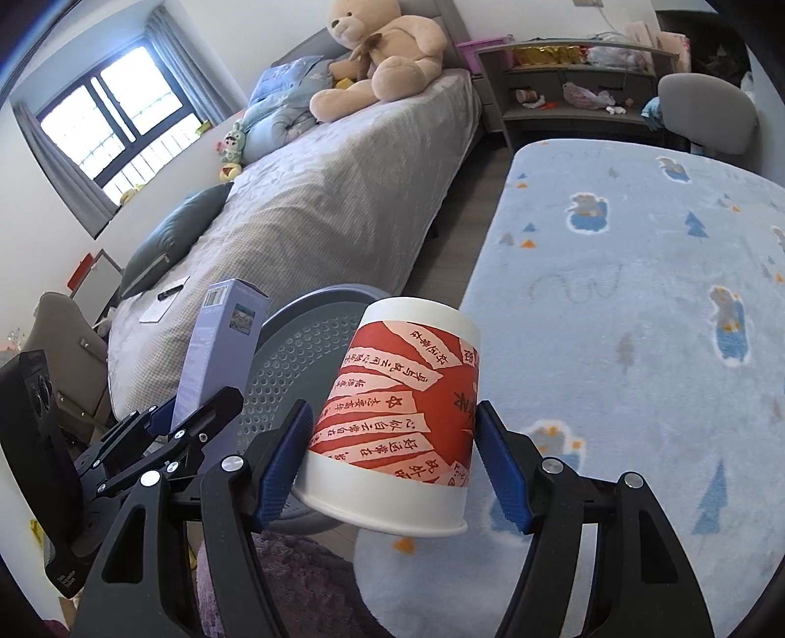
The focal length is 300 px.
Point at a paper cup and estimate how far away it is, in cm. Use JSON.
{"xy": [388, 455], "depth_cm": 8.1}
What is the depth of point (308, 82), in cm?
117.7
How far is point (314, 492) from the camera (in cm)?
7.9
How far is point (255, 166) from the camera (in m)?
1.25
